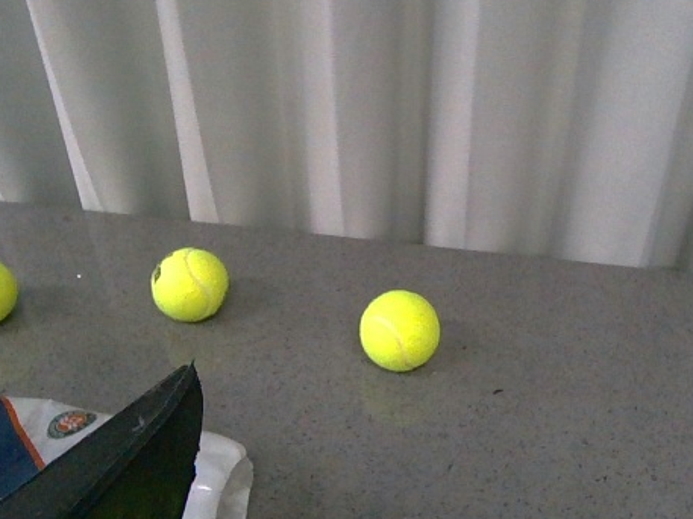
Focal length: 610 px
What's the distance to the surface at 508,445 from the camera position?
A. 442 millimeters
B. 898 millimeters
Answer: A.
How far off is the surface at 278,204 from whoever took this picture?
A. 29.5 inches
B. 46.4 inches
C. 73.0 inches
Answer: A.
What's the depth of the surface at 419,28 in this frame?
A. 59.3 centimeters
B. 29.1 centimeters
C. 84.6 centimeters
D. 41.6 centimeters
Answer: A.
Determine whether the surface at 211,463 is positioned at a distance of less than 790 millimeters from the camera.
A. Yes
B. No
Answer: A.
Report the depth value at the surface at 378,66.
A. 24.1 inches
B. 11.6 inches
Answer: A.
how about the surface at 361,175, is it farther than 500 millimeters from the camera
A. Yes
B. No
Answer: A.
